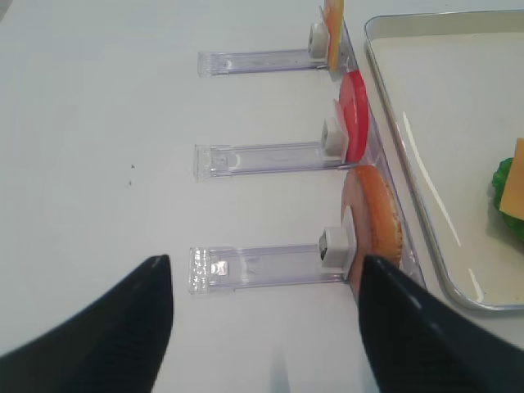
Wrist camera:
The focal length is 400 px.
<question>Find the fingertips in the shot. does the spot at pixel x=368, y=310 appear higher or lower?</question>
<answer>Lower.</answer>
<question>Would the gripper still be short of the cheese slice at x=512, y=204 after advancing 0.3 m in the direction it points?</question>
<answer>No.</answer>
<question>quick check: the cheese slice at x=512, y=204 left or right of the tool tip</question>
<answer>right</answer>
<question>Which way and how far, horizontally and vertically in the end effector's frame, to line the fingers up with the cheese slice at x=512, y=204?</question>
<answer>Right by 0.194 m / down by 0.063 m.</answer>
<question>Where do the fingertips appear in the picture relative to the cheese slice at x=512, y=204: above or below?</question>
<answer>Below.</answer>
